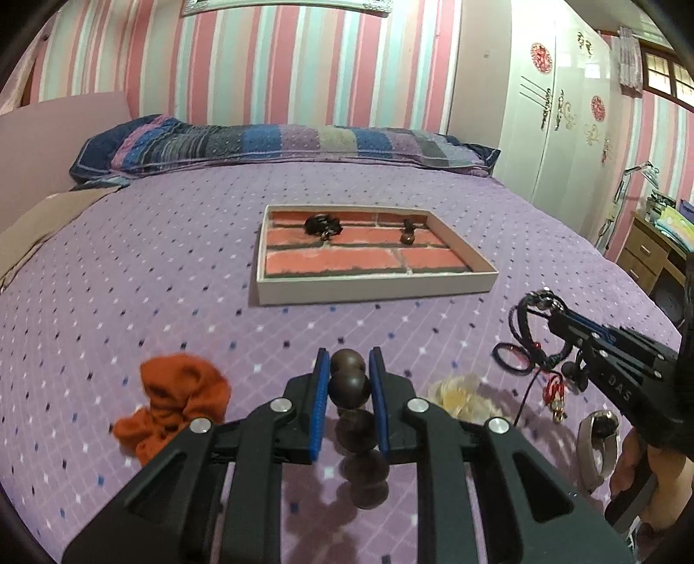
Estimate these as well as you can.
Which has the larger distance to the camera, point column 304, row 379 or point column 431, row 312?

point column 431, row 312

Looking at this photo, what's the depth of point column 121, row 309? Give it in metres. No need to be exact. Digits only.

0.24

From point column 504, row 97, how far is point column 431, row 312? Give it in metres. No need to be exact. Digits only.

1.47

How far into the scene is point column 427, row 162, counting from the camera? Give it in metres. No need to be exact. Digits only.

1.14

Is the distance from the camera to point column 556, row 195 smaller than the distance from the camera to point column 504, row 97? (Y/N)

N

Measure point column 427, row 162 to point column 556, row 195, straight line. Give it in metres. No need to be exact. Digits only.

1.11

